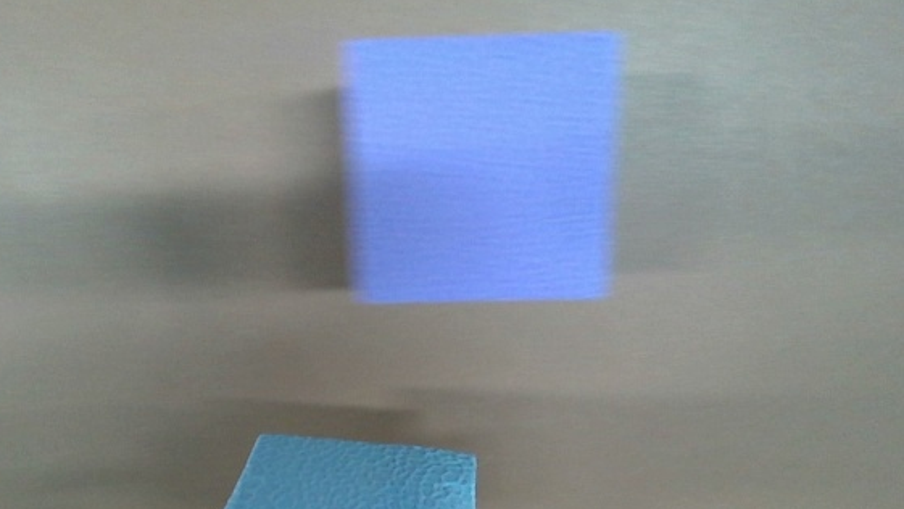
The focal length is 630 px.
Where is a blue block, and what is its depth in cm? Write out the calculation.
Pixel: (482, 137)
Edges: (347, 170), (615, 165)
Size in pixels = sqrt((615 - 347)**2 + (170 - 165)**2) = 268 px
Physical size ~ 6.0 cm
Depth = focal length * physical size / size in pixels = 630 * 6.0 / 268 = 14.1 cm
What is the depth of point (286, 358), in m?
0.215
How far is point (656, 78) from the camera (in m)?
0.186
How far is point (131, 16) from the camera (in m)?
0.188
